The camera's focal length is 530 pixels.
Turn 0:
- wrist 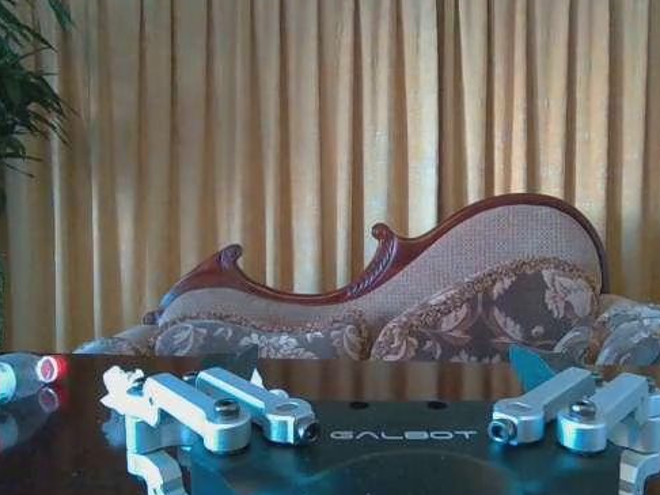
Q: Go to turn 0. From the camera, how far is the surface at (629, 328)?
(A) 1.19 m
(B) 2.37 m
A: (A) 1.19 m
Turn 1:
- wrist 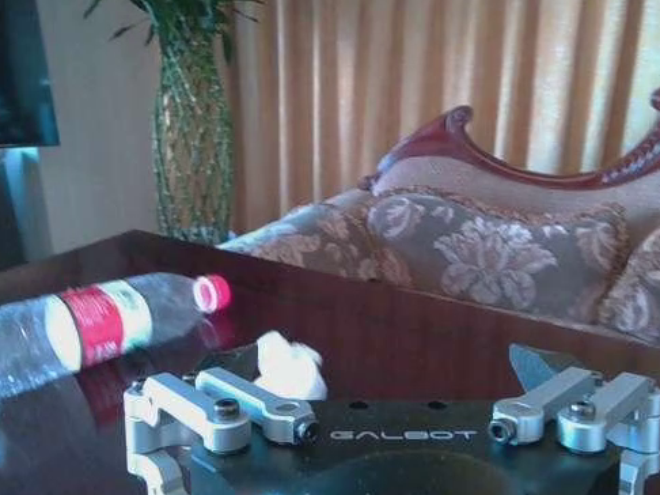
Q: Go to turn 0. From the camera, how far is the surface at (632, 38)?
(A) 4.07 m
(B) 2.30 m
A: (B) 2.30 m
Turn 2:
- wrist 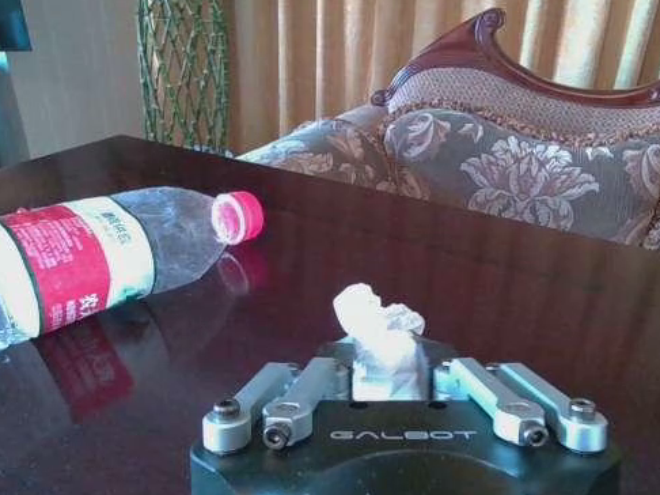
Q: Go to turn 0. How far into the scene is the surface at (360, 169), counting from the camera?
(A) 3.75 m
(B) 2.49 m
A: (B) 2.49 m
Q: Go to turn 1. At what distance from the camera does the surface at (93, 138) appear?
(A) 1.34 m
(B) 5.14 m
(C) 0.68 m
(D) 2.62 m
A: (D) 2.62 m
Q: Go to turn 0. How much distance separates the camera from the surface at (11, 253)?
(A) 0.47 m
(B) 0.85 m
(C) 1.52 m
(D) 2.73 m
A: (D) 2.73 m
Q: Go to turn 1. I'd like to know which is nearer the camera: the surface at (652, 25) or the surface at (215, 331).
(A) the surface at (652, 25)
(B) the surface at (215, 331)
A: (B) the surface at (215, 331)
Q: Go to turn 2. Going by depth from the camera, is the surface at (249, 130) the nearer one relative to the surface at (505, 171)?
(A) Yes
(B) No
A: (B) No
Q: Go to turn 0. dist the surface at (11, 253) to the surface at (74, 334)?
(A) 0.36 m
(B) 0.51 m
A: (B) 0.51 m
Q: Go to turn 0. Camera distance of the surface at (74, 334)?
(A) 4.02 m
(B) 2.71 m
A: (B) 2.71 m
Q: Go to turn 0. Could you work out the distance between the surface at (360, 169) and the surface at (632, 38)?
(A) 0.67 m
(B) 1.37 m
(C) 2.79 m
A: (B) 1.37 m
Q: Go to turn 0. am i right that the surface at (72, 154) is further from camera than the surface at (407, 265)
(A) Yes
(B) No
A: (A) Yes
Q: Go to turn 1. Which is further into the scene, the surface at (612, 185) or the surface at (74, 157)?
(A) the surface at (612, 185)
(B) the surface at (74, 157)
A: (B) the surface at (74, 157)
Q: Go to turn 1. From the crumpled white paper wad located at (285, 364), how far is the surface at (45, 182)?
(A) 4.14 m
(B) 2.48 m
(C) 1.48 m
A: (B) 2.48 m
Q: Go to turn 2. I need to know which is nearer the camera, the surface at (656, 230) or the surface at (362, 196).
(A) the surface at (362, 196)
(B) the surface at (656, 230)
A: (A) the surface at (362, 196)
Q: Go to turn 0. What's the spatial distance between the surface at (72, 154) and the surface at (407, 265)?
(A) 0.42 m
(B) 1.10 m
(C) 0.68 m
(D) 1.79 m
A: (D) 1.79 m
